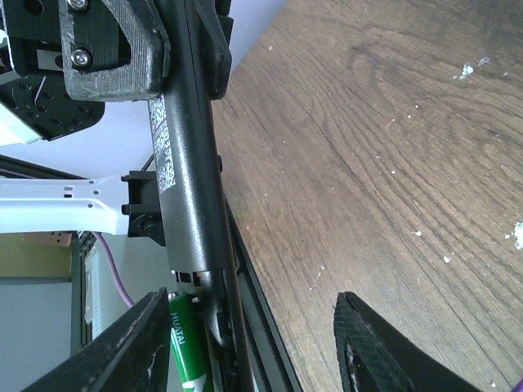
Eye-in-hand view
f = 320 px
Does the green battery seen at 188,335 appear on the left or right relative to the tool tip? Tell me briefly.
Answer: From the hand's current position, the green battery seen at 188,335 is to the left.
